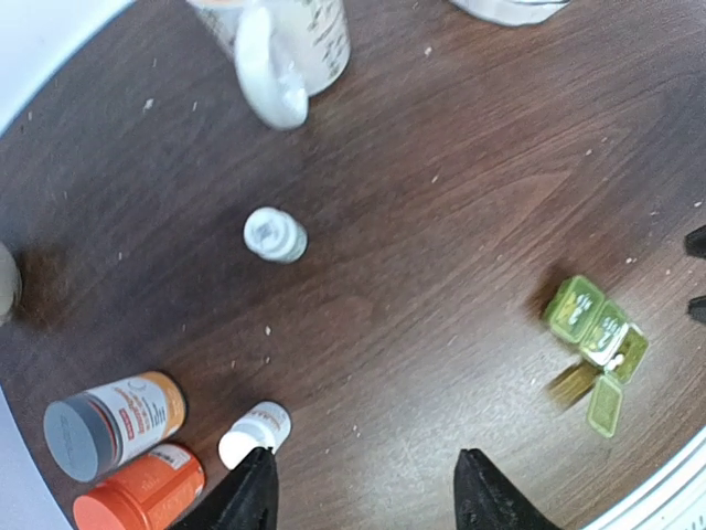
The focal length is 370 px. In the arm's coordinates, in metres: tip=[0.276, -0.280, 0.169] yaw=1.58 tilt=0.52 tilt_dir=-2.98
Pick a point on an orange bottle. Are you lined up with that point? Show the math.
Orange bottle: at (138, 500)
Spot straight below the gripper: (385, 372)
Gap right in the picture ~ -0.152 m
Gap up in the picture ~ -0.084 m
Picture right, in the arm's axes = (cos(yaw), sin(yaw)) = (cos(1.58), sin(1.58)) = (-0.009, 1.000)
Picture up, in the arm's axes = (-sin(yaw), cos(yaw)) = (-1.000, -0.009)
Move = gap right * picture right + gap up * picture up = -0.152 * (-0.009, 1.000) + (-0.084) * (-1.000, -0.009) = (0.085, -0.151) m
Goal = tip + move = (0.276, -0.280) + (0.085, -0.151) = (0.361, -0.431) m
Length of the move = sqrt(0.085**2 + (-0.151)**2) = 0.173 m
Lined up (within 0.02 m)? 0.173 >= 0.02, so no
